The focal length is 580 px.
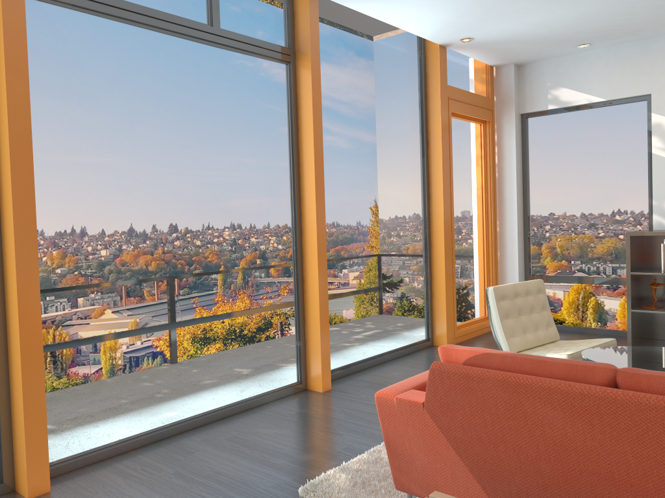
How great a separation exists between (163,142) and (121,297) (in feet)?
3.35

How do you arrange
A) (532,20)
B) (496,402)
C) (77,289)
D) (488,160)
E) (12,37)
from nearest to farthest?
1. (496,402)
2. (12,37)
3. (77,289)
4. (532,20)
5. (488,160)

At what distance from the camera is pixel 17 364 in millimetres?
2908

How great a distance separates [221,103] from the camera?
4.07m

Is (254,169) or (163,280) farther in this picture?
(254,169)

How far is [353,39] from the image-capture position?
5186 mm

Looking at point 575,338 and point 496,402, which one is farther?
point 575,338

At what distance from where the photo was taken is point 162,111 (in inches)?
146

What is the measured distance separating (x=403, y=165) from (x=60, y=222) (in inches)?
137

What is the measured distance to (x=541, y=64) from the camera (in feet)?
21.9

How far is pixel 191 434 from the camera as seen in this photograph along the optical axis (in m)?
3.74

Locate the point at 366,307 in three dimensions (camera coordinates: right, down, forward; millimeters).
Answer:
(315, 590, 5325)

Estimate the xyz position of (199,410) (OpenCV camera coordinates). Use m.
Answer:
(-0.91, 1.13, 3.92)

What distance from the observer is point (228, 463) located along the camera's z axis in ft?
10.7

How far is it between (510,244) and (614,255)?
114 cm

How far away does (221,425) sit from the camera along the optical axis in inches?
154

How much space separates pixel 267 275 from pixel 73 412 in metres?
1.66

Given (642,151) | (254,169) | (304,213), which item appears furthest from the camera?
(642,151)

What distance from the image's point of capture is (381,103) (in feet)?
18.1

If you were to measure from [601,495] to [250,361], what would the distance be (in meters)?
2.82

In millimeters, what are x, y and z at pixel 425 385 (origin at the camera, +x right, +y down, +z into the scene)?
(404, 618, 2513)

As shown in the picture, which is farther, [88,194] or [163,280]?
[163,280]

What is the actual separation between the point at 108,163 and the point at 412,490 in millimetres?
2474
